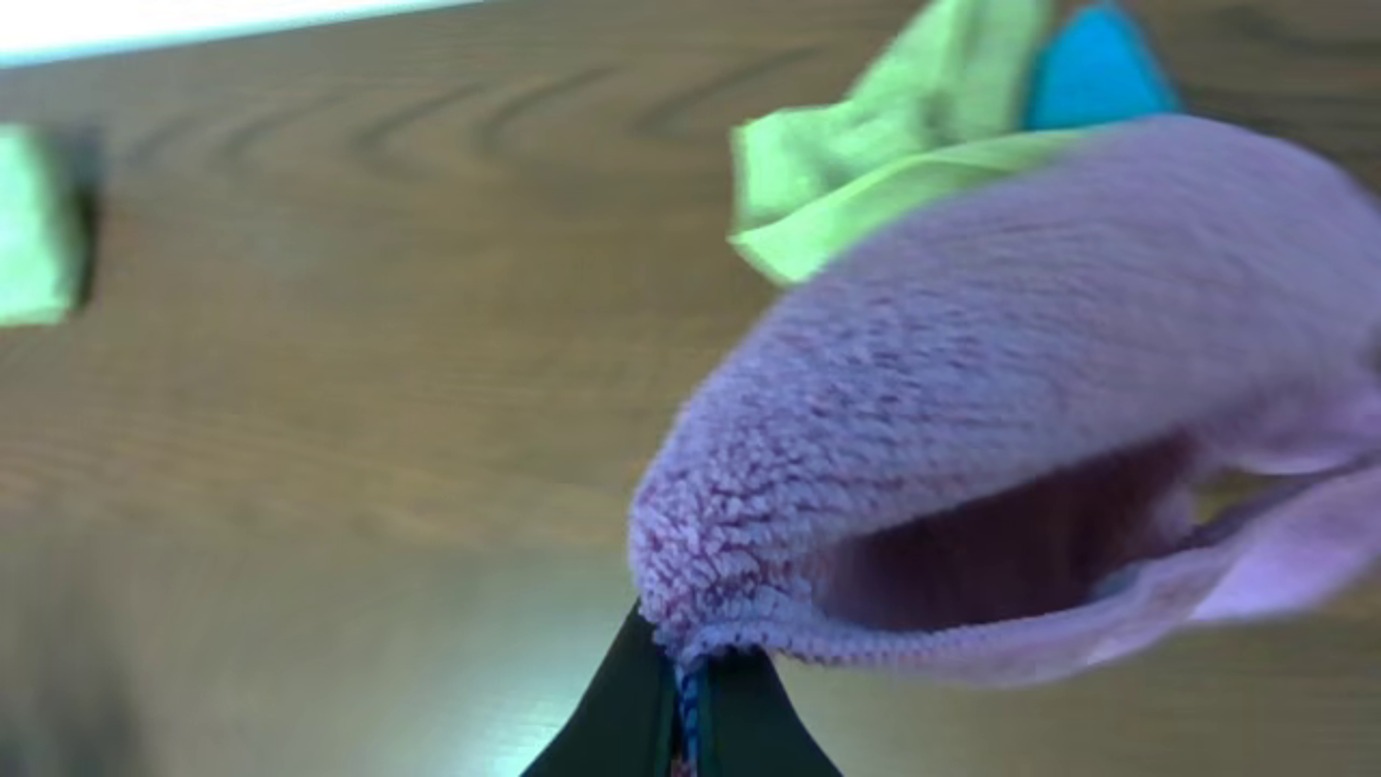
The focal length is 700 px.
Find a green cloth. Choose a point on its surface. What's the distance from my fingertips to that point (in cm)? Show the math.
Where the fingertips would meet: at (682, 642), depth ≈ 9.5 cm
Green cloth: at (918, 126), depth ≈ 31.6 cm
Forward = object depth - fingertip depth = 31.6 - 9.5 = 22.1 cm
Right of the fingertips ≈ 10.6 cm
Down from the fingertips ≈ -15.3 cm
Distance = √(forward² + right² + down²) = √(22.1² + 10.6² + (-15.3)²) = 28.9 cm
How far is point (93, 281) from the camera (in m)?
0.501
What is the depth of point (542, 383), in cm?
39.1
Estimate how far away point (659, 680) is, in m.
0.067
